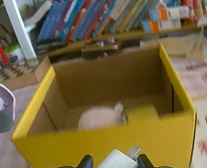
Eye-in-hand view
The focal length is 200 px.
camera range to pixel (39,99) (centimeters):
33.2
pixel (147,49) depth (from camera) (centimeters):
38.4
larger camera distance pixel (38,130) or pixel (132,14):
pixel (132,14)
3D distance between pixel (39,99) and pixel (77,1) (centimeters):
52.7
closer: pixel (154,93) or pixel (77,1):
pixel (154,93)
